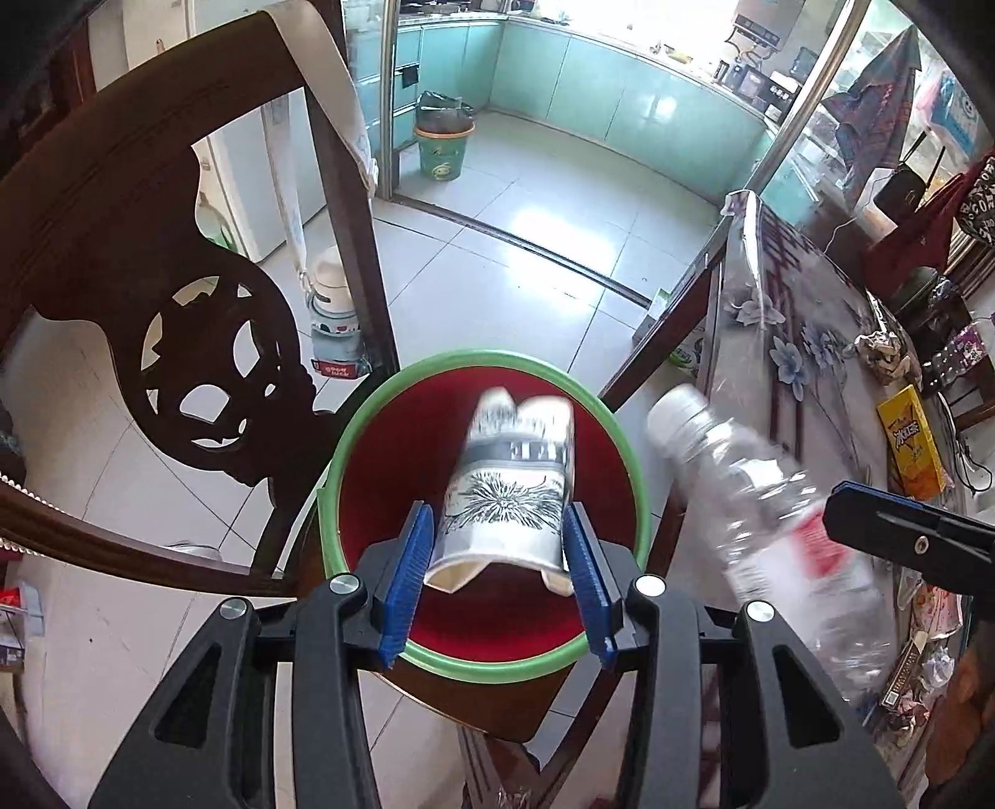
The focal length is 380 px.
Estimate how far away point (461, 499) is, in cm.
11.4
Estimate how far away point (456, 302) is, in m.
1.18
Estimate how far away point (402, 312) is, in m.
1.14
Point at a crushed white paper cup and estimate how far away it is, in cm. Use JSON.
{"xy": [510, 486], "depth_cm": 11.3}
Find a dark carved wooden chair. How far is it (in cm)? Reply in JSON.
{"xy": [187, 312], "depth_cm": 19.4}
